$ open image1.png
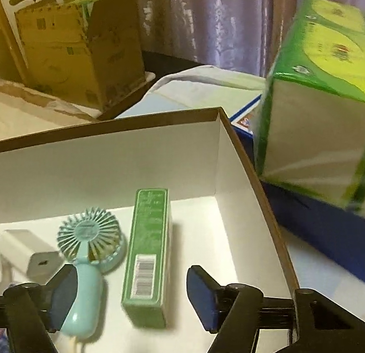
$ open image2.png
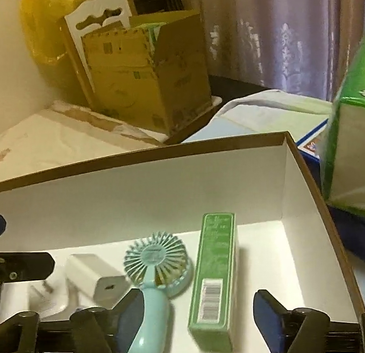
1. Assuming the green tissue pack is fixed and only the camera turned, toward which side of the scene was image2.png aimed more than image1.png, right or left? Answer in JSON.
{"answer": "left"}
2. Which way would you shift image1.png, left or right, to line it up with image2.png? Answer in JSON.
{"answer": "right"}
